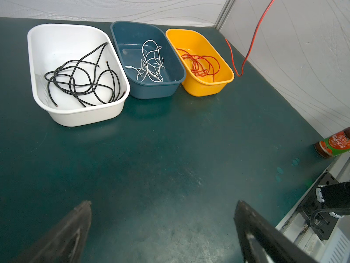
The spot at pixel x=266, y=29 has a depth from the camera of 26.2 inches.
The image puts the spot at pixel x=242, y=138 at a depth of 17.3 inches.
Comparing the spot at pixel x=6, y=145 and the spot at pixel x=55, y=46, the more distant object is the spot at pixel x=55, y=46.
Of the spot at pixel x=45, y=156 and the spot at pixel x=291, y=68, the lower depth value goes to the spot at pixel x=45, y=156.
